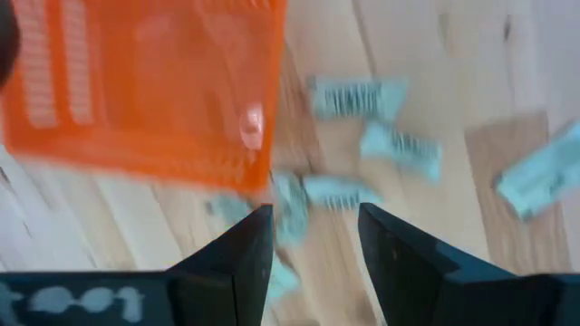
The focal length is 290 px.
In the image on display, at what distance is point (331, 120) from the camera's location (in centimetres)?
19.1

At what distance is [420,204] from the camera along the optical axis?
0.197 meters

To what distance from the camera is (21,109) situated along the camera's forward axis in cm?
16.5

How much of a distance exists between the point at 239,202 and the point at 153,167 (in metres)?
0.067

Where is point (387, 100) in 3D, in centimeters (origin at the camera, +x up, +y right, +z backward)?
(4.0, 5.7, -17.6)

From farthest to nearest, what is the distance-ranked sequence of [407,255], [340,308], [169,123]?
[340,308], [169,123], [407,255]

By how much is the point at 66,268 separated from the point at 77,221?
0.167 feet

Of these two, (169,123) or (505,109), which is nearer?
(505,109)

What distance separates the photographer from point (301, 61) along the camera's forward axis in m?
0.185

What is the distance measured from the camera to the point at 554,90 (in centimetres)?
16.9

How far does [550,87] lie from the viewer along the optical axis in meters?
0.169

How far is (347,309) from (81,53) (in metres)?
0.261

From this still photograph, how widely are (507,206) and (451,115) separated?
0.233 ft

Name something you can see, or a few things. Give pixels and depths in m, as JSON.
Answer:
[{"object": "bin", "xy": [136, 81], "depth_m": 0.201}]

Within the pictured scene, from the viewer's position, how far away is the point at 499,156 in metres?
0.182

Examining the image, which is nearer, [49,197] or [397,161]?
[397,161]

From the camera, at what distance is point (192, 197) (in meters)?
0.220

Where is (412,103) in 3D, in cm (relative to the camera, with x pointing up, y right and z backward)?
(3.9, 7.5, -18.2)
